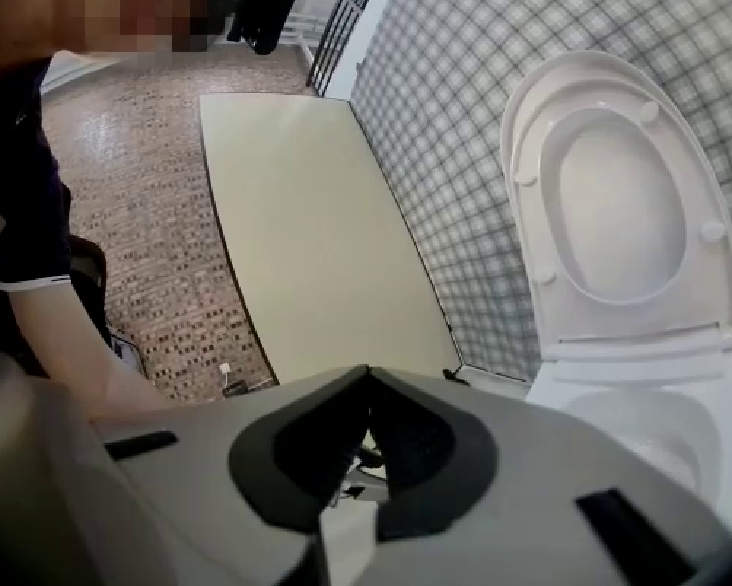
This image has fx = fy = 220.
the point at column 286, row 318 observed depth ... 79.5 centimetres
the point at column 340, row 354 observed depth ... 88.4 centimetres
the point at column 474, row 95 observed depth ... 48.5 centimetres
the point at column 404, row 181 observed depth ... 99.7 centimetres
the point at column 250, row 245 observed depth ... 75.1 centimetres
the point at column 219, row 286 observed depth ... 206.1 centimetres
